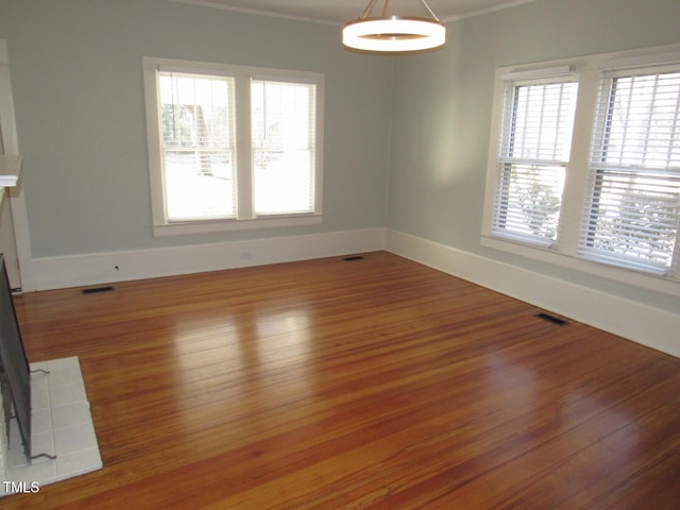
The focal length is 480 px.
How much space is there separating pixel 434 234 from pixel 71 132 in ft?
12.8

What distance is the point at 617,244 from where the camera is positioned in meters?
3.82

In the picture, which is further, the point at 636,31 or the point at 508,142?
the point at 508,142

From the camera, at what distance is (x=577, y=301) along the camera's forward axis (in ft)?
13.6

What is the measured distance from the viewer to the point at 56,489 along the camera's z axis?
6.81 feet

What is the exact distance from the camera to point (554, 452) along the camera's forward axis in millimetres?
2406

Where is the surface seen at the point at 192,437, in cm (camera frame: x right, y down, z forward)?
(-75, 92, 246)

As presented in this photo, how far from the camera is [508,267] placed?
4.79m

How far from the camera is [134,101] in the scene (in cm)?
470

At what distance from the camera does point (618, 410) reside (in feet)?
9.16

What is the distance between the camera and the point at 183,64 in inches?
188

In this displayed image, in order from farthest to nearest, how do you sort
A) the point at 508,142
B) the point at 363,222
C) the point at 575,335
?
the point at 363,222
the point at 508,142
the point at 575,335

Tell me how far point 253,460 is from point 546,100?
3.80 meters

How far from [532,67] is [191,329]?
12.1 ft

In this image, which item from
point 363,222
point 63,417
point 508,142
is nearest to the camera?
point 63,417

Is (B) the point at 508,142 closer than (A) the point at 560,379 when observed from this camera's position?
No

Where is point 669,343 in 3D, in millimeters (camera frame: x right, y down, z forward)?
(2402, 646, 3527)

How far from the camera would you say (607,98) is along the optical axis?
376cm

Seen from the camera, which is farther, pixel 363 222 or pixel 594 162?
pixel 363 222

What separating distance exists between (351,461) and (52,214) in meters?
3.80

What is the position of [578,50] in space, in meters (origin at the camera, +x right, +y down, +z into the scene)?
(1.94, -1.67, 3.95)

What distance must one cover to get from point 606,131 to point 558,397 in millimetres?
2190

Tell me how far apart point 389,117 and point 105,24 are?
10.9 feet
